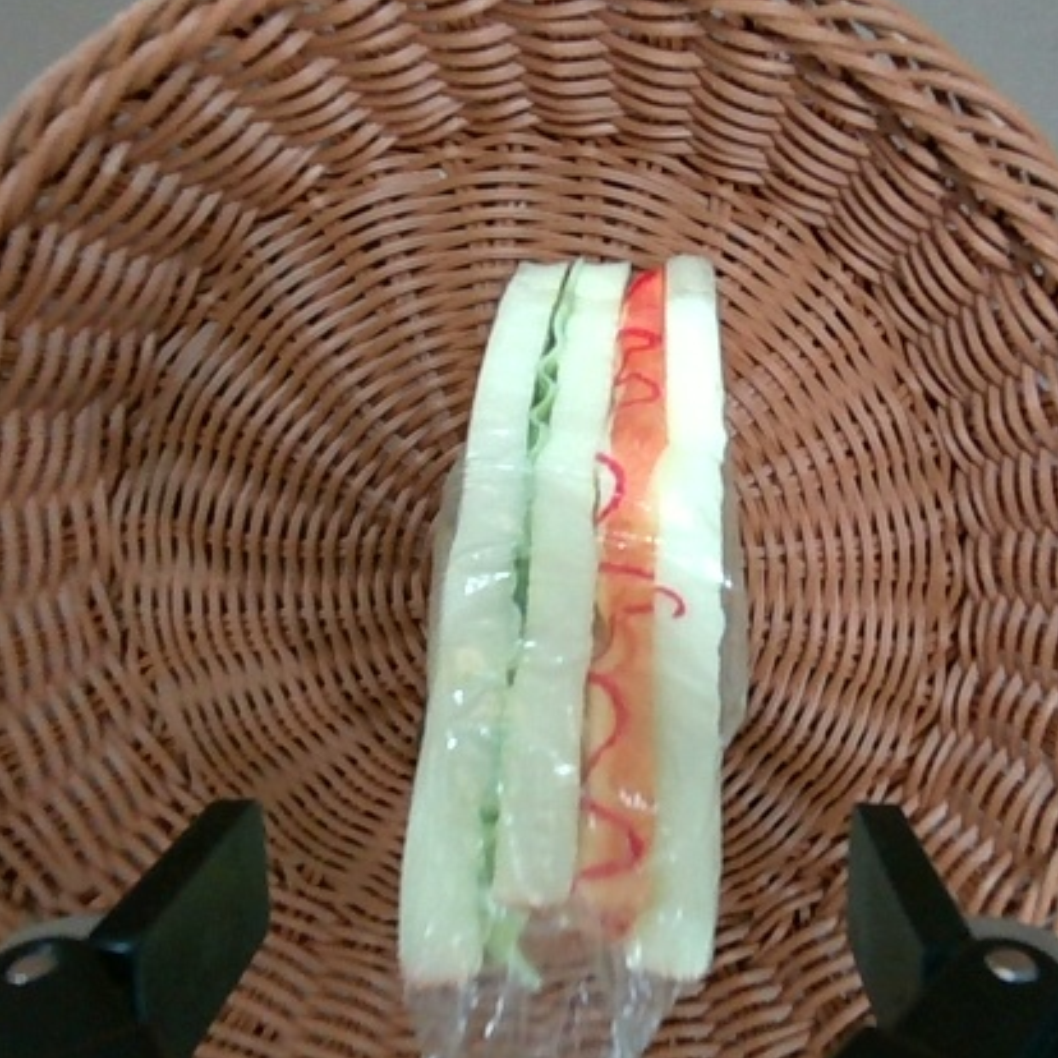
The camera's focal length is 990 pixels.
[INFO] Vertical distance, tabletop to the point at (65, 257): 41 mm
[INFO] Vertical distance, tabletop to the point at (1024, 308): 49 mm
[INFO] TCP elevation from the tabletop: 110 mm
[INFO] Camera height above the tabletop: 264 mm
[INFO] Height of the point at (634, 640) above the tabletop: 101 mm
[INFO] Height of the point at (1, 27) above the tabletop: 0 mm
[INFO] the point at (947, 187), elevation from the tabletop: 50 mm
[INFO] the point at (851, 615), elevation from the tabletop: 18 mm
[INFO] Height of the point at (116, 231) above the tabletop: 35 mm
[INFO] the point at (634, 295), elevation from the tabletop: 50 mm
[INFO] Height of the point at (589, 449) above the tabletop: 76 mm
